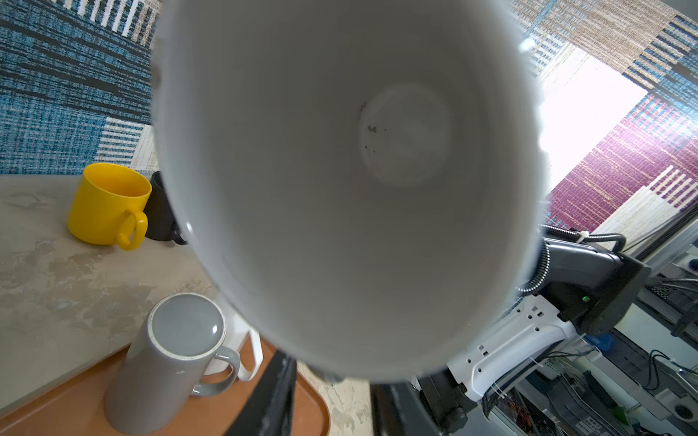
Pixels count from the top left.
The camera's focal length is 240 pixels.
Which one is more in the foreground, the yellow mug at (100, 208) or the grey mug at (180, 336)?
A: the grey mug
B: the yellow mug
A: the grey mug

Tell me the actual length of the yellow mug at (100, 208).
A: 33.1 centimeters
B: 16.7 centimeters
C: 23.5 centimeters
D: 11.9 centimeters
D: 11.9 centimeters

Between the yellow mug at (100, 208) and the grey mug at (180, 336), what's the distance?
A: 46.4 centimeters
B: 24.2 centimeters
B: 24.2 centimeters

